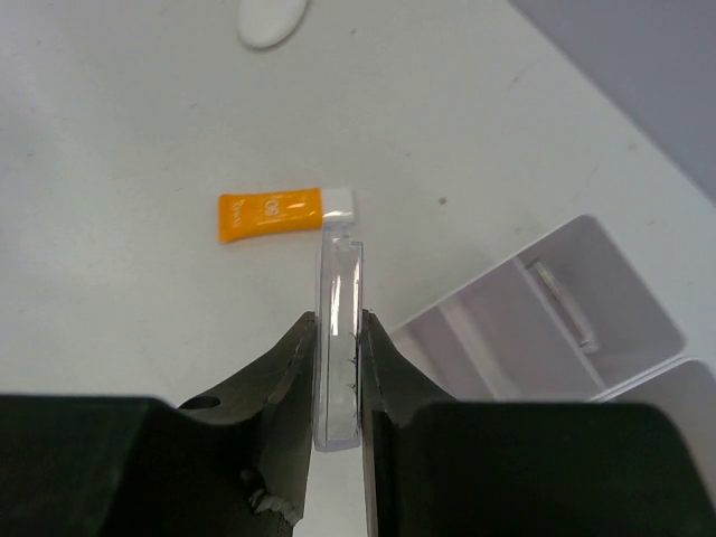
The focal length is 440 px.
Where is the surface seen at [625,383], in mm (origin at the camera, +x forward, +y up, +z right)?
(244, -61, 150)

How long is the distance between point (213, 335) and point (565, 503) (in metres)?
0.35

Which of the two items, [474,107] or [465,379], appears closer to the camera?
[465,379]

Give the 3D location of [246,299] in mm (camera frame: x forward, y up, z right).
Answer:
(367, -20, -93)

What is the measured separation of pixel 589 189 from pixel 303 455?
1.334 ft

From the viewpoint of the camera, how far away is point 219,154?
1.325ft

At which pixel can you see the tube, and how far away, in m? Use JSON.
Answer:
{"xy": [280, 213], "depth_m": 0.372}

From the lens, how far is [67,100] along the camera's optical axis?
16.17 inches

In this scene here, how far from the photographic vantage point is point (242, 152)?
1.331 feet

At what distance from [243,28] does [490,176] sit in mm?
284

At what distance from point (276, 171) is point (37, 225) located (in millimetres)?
211

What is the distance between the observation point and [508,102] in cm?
44.0

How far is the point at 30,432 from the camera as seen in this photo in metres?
0.03

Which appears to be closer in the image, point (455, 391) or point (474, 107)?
point (455, 391)

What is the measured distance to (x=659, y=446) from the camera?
32mm

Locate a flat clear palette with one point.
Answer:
[339,280]

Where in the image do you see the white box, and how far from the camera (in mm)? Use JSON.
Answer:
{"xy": [582, 319], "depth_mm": 277}

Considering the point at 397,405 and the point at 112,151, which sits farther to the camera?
the point at 112,151

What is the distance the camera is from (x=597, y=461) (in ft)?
0.10

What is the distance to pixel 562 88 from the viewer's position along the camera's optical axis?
1.473 feet
